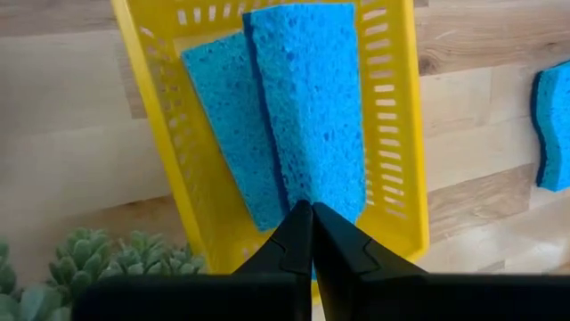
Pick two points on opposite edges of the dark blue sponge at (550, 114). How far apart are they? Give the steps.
True span ≈ 10.2 cm
Opposite edges: (550, 69), (550, 189)
Span in pixels = 189 - 69 = 120 px
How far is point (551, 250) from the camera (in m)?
0.291
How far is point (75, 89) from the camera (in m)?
0.138
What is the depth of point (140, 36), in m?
0.101
